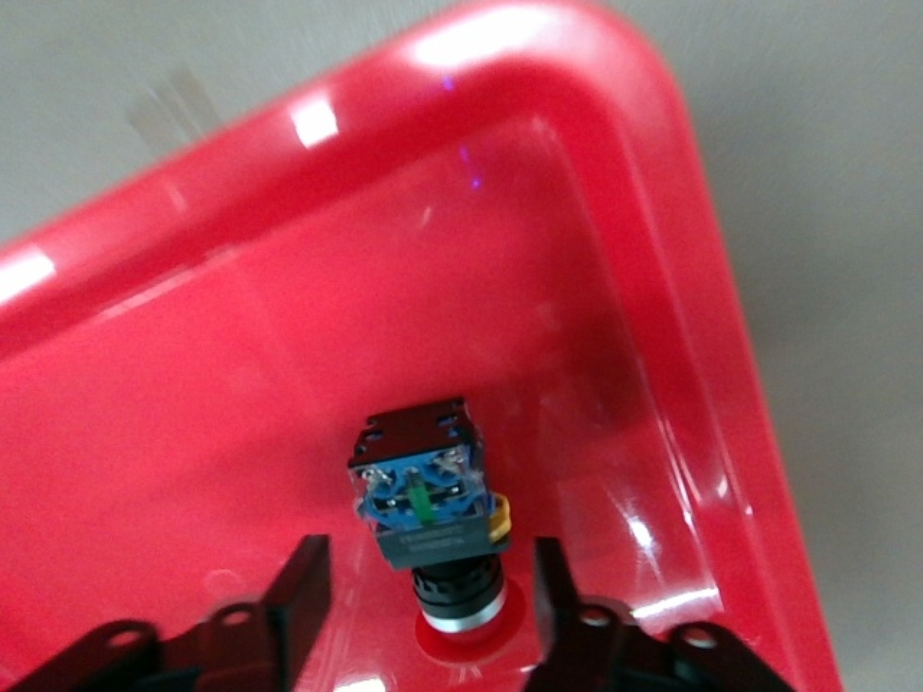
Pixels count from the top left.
Can you tell how far the red tray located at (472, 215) is from the camera? Somewhere near 153mm.
Which way and how far, horizontally and vertically, to line the fingers up with the red tray? I'd say 12mm to the right and 100mm up.
